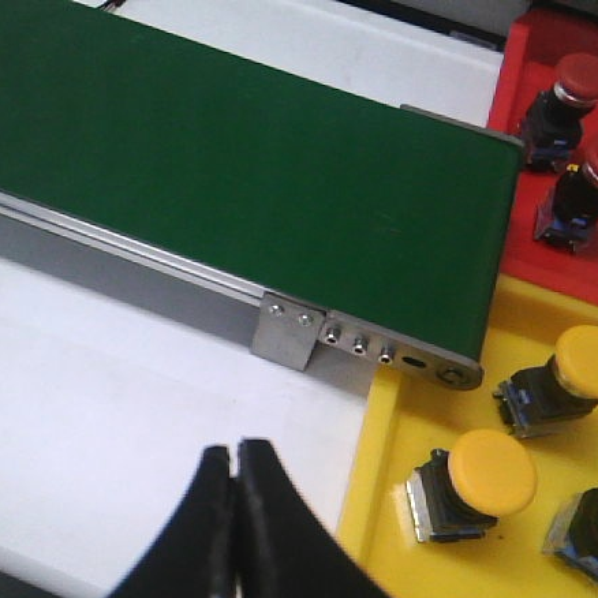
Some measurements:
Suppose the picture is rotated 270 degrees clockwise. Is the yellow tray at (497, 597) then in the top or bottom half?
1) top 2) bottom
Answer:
1
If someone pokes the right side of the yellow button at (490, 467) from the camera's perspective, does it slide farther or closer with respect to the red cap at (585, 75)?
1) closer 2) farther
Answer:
2
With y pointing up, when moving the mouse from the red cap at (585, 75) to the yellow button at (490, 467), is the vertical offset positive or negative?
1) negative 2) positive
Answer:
1
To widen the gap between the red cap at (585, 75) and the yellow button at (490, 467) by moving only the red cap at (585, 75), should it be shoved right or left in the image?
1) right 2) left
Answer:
1
